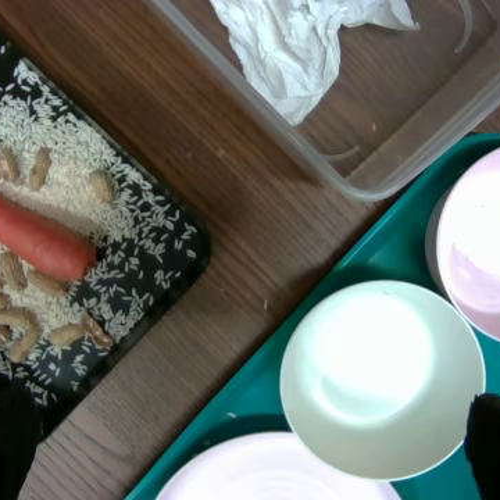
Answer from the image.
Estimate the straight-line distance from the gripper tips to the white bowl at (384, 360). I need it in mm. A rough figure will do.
The distance separating the white bowl at (384, 360) from the fingertips is 222 millimetres.
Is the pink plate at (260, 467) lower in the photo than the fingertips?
Yes.
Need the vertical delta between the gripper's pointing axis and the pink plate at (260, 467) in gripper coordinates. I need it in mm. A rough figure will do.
In the tool frame, the pink plate at (260, 467)'s up/down displacement from the approach line is 195 millimetres down.
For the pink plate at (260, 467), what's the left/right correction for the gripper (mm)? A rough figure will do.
Measured sideways from the fingers, the position of the pink plate at (260, 467) is 5 millimetres right.
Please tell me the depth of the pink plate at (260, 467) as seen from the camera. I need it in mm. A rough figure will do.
From the lens, the pink plate at (260, 467) is about 306 millimetres away.
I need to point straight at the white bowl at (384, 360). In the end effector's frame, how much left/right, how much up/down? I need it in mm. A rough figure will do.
The in-plane displacement from the gripper axis to the white bowl at (384, 360) amounts to 85 millimetres right and 123 millimetres down.
